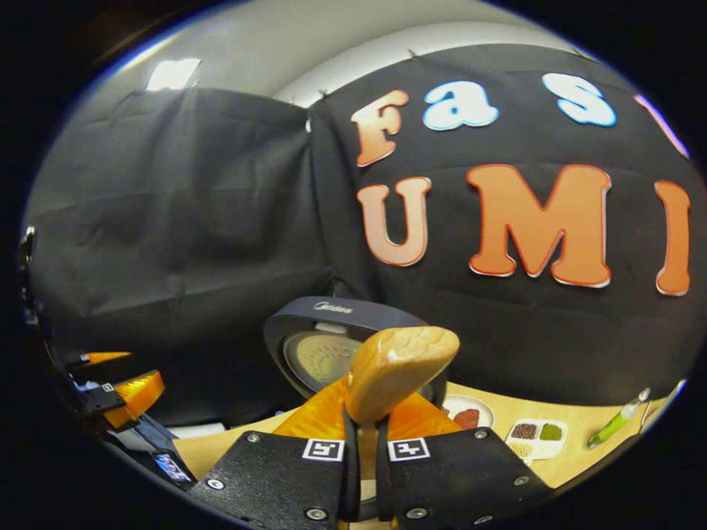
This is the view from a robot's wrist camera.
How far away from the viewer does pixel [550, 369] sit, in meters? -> I'd say 0.385m.
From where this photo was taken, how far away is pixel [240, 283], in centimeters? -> The camera is 83.4cm from pixel [240, 283].
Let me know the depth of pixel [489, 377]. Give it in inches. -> 20.7in from the camera.
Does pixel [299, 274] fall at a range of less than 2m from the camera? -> yes
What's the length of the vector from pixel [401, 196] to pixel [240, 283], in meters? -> Somewhere around 0.678m.
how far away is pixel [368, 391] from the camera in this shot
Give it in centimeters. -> Pixel [368, 391] sits about 8.0cm away.
